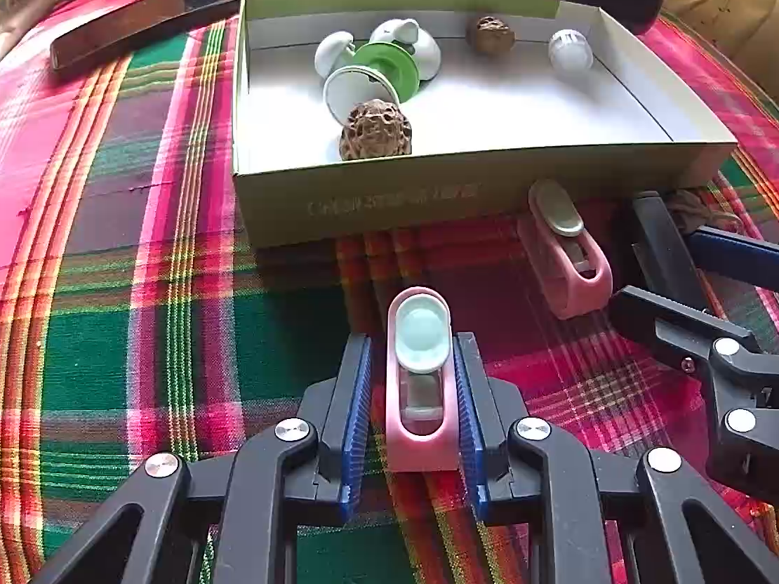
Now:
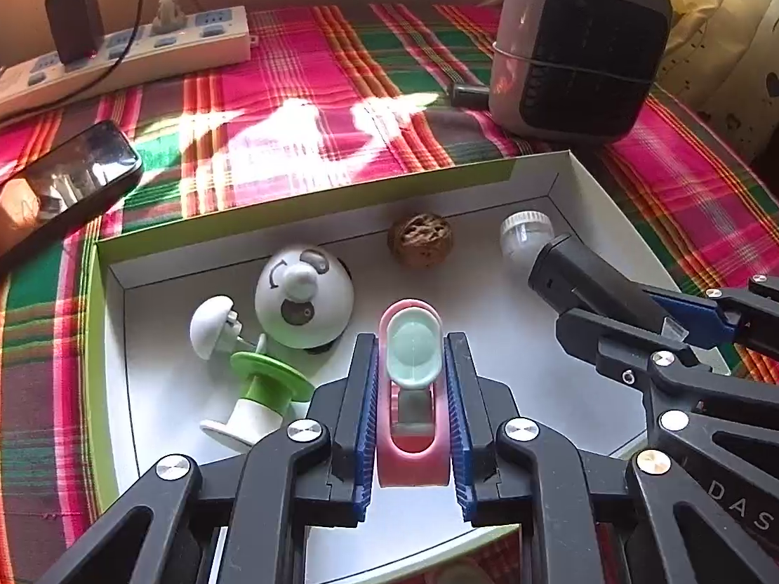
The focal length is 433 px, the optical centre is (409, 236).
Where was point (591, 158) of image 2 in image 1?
hidden
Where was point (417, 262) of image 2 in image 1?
[489, 43]
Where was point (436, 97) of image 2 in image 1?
out of view
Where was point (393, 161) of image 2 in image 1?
hidden
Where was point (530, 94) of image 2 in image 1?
out of view
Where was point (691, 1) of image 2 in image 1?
out of view
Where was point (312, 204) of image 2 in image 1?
out of view
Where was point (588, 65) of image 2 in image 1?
out of view
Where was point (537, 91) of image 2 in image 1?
out of view
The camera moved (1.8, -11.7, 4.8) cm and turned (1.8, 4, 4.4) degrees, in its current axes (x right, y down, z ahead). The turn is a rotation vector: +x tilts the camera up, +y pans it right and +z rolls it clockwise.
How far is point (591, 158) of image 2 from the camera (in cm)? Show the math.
In image 1: hidden, so can't triangulate
Estimated depth ≈ 28.4 cm
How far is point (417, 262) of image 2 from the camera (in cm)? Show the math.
In image 1: (489, 43)
Lens distortion: too large to triangulate
Estimated depth ≈ 18.6 cm
